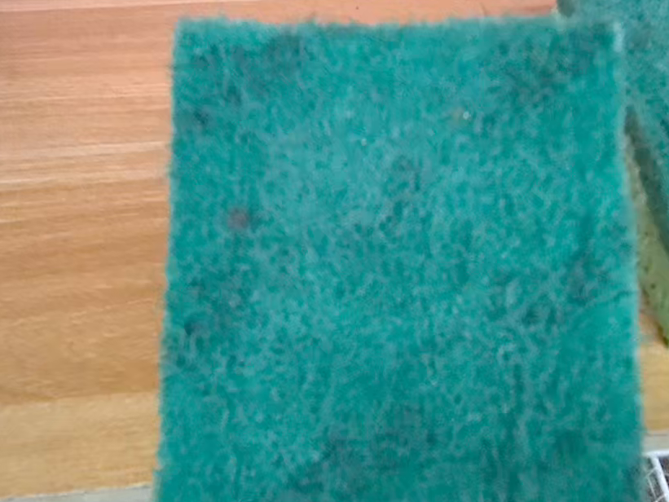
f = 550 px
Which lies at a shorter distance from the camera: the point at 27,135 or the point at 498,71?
the point at 498,71
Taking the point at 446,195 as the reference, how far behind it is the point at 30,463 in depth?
0.032 m
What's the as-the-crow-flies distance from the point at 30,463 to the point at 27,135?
0.098 m
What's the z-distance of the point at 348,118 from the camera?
0.077 m
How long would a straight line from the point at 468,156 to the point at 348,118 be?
0.017 m
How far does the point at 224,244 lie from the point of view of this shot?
0.074 m
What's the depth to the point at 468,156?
0.073 m
